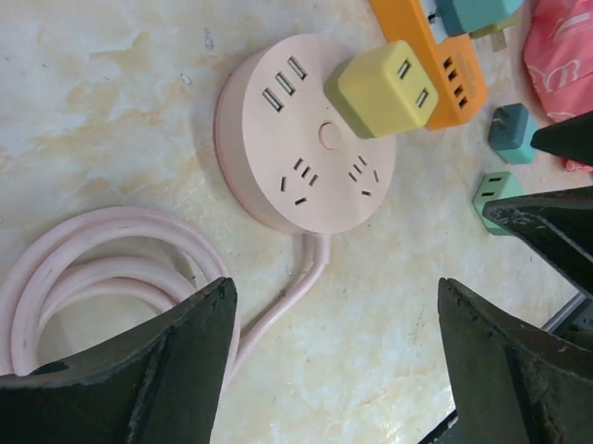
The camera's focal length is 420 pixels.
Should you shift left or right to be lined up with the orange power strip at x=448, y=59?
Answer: Right.
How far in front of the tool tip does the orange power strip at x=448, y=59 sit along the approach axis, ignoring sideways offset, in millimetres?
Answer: 207 mm.
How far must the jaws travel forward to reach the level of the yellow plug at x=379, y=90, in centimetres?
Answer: 10.4 cm.
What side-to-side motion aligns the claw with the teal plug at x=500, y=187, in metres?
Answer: Right by 0.143 m.
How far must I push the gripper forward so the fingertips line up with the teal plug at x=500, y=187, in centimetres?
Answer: 18.6 cm.
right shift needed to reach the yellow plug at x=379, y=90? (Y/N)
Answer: Y.
